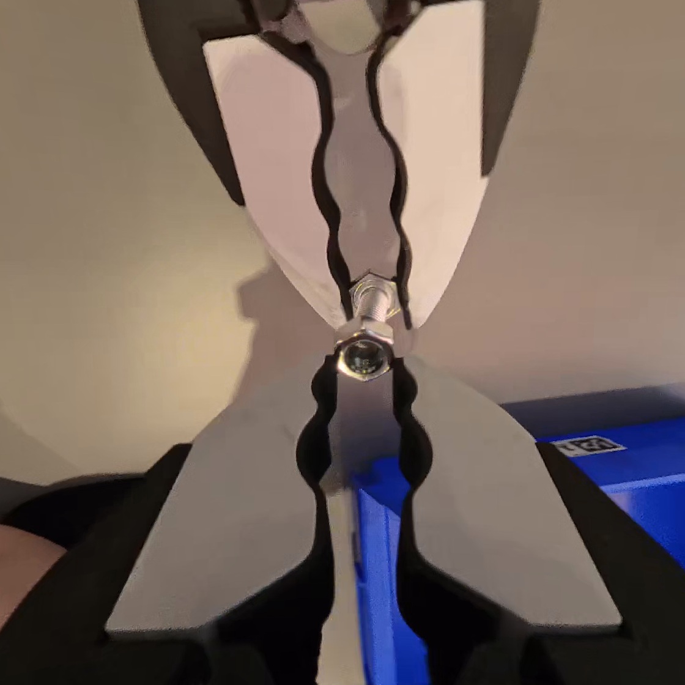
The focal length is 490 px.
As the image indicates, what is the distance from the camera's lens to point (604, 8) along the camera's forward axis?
0.291 m

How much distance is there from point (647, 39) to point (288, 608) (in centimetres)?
36.7

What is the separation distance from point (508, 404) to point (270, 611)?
282 mm

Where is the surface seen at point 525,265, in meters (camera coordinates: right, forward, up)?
(0.115, 0.307, 0.047)

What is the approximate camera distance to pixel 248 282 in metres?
0.285

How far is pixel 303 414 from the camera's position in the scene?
0.104 meters

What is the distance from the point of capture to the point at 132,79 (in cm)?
26.4

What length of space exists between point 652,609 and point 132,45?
304 mm

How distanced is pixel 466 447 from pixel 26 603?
7.3 centimetres

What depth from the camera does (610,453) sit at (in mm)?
280

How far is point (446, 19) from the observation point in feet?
0.401

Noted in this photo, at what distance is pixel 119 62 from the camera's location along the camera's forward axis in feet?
0.859

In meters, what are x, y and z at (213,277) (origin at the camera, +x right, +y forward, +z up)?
(-0.070, 0.282, 0.034)

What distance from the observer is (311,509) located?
79 millimetres

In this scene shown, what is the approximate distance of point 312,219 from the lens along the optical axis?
0.493 ft

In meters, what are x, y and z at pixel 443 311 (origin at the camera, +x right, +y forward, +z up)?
(0.063, 0.303, 0.018)
